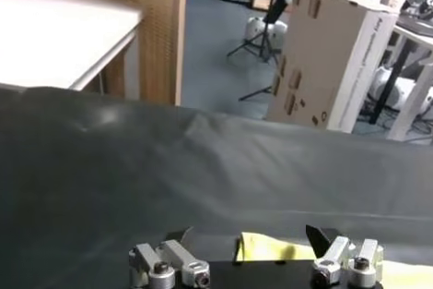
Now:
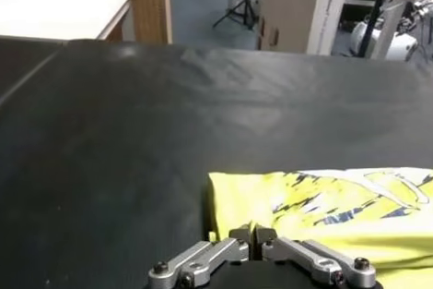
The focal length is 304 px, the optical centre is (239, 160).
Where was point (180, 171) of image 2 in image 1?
out of view
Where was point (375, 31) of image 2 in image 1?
[399, 80]
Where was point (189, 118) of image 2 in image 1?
hidden
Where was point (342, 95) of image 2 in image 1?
out of view
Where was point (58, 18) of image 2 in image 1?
[30, 49]
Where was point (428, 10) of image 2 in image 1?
out of view
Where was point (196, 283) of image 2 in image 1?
moved
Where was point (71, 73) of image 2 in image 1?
[2, 153]
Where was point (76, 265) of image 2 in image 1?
out of view
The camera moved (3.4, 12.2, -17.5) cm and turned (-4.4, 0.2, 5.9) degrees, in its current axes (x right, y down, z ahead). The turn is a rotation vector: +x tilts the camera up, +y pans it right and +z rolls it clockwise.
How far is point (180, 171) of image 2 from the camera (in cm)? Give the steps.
Match in image 1: out of view, so can't triangulate
Estimated depth ≈ 30.9 cm
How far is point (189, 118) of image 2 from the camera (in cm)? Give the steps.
Match in image 1: hidden, so can't triangulate
Estimated depth ≈ 38.2 cm
